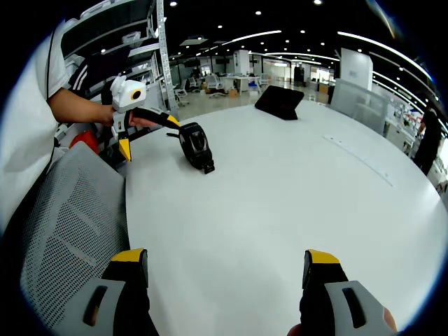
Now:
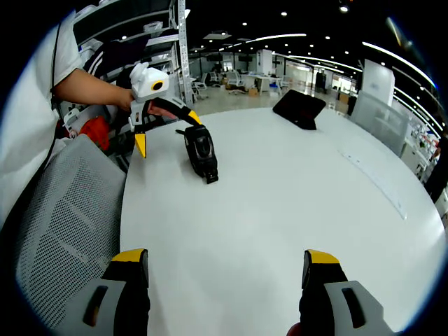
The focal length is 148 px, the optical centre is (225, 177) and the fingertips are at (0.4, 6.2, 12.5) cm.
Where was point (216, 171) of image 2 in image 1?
[212, 162]
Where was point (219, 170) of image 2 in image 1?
[214, 162]
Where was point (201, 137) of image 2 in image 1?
[196, 132]
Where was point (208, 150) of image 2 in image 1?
[203, 143]
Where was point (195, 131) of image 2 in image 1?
[189, 128]
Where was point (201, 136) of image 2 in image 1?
[195, 131]
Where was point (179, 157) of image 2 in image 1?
[175, 155]
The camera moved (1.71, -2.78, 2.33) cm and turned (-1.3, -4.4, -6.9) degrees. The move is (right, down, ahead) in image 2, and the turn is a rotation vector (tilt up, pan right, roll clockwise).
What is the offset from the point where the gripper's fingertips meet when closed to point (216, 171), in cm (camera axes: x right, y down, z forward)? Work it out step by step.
Match in image 1: (212, 162)
Lens distortion: small
With the camera's turn undone = (212, 162) rotated by (1.3, 4.4, 6.9) degrees = (225, 158)
Disparity in y = 158 - 171 = -13 px
Pixels from centre = 158 - 177 = -19 px
Depth = (focal length * move down - pixels from centre * move ahead) / disparity = (148 * (-2.78) - (-19) * 2.33) / (-13) = (-411.44 - (-44.27)) / (-13) = -367.17 / (-13) = 28.2 cm
Right of the camera = (x - centre x) * depth / focal length = (216 - 225) * 28.2 / 148 = -1.7 cm
Down from the camera = (y - centre y) * depth / focal length = (171 - 177) * 28.2 / 148 = -1.1 cm
From the fingertips = (right, down, depth) - fingertips = (-1.7, -1.1, 28.2) - (0.4, 6.2, 12.5) = (-2.1, -7.3, 15.7) cm
Is that point where the fingertips would close? no
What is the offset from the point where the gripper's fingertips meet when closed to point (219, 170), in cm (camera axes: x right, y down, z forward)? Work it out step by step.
Match in image 1: (214, 162)
Lens distortion: small
With the camera's turn undone = (214, 162) rotated by (1.3, 4.4, 6.9) degrees = (227, 158)
Disparity in y = 158 - 170 = -12 px
Pixels from centre = 158 - 177 = -19 px
Depth = (focal length * move down - pixels from centre * move ahead) / disparity = (148 * (-2.78) - (-19) * 2.33) / (-12) = (-411.44 - (-44.27)) / (-12) = -367.17 / (-12) = 30.6 cm
Right of the camera = (x - centre x) * depth / focal length = (219 - 225) * 30.6 / 148 = -1.2 cm
Down from the camera = (y - centre y) * depth / focal length = (170 - 177) * 30.6 / 148 = -1.4 cm
From the fingertips = (right, down, depth) - fingertips = (-1.2, -1.4, 30.6) - (0.4, 6.2, 12.5) = (-1.6, -7.6, 18.1) cm
Is that point where the fingertips would close? no
